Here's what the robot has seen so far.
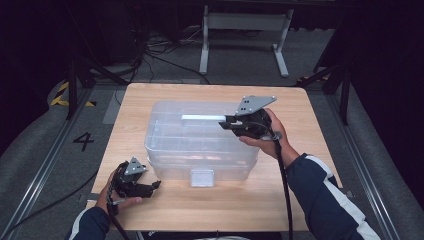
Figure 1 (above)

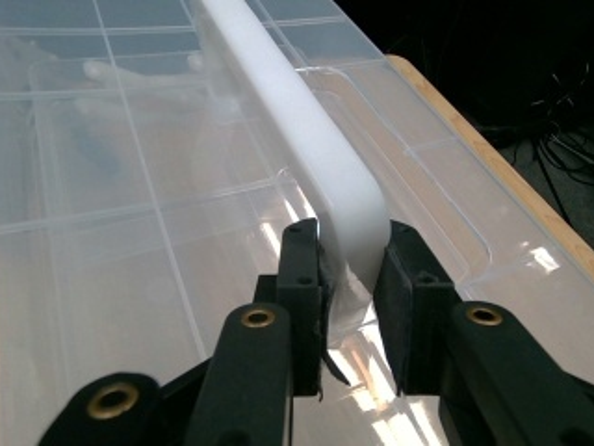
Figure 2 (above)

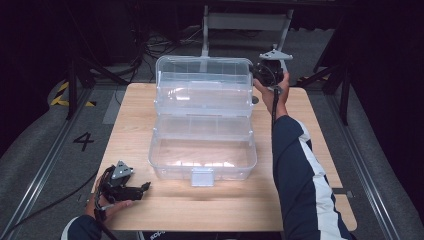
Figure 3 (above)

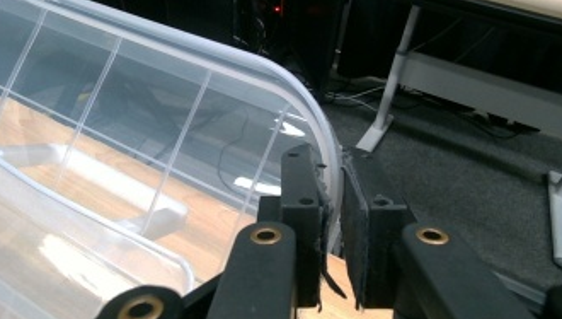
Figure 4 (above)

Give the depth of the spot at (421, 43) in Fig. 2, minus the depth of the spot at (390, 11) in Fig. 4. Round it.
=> -0.3 meters
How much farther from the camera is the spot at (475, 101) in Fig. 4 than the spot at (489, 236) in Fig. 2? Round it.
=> 1.0 meters
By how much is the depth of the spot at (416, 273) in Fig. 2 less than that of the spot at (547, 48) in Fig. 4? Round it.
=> 1.4 meters
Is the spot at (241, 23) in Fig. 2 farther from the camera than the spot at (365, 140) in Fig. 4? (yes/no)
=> no
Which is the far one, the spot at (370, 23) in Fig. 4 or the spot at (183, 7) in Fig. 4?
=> the spot at (370, 23) in Fig. 4
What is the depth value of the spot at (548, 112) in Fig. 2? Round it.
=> ~1.6 meters
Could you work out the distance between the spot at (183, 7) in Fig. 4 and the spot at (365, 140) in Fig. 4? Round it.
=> ~0.9 meters
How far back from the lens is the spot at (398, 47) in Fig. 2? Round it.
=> ~1.4 meters
